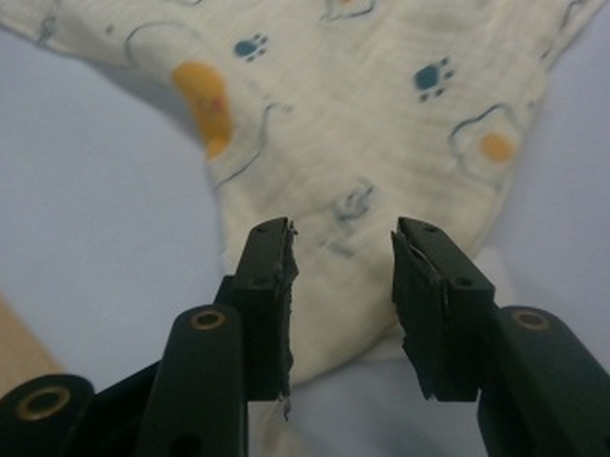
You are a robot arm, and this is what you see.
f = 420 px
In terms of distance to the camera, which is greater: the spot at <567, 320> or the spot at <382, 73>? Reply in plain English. The spot at <382, 73> lies farther out.
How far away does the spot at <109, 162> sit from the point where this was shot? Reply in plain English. 165 millimeters or so.
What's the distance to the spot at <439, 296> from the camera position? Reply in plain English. 74 millimeters.
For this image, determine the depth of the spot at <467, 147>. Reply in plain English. 138 millimeters from the camera.
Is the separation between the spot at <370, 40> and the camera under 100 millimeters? no
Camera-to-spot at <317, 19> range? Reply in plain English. 184 millimeters or so.
